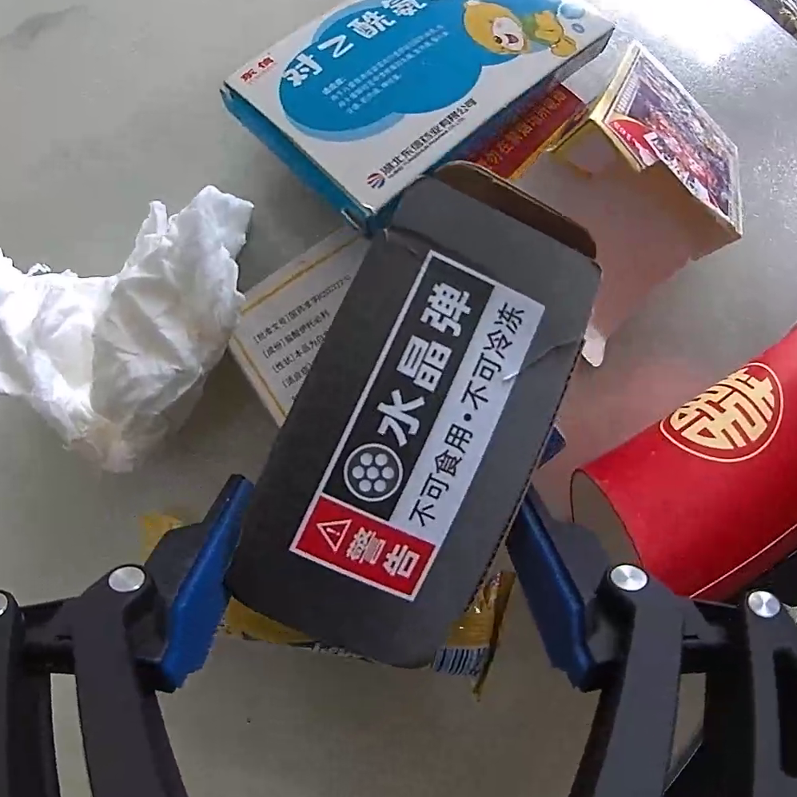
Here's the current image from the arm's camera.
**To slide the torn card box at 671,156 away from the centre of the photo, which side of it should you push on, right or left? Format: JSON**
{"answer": "left"}

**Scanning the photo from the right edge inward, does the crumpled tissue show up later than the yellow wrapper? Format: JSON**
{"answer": "yes"}

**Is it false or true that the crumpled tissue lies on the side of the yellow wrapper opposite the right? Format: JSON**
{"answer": "true"}

